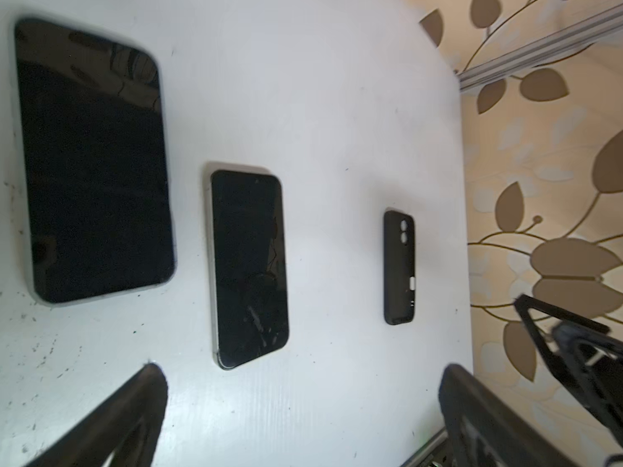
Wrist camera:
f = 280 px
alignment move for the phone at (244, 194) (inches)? Approximately 1.9 in left and 0.0 in up.
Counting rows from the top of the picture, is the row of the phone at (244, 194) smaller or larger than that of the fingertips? The row number is smaller for the phone at (244, 194).
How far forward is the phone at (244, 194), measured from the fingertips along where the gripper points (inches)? It's 6.3 in.
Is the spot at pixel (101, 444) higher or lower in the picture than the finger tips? In the picture, the spot at pixel (101, 444) appears lower than the finger tips.
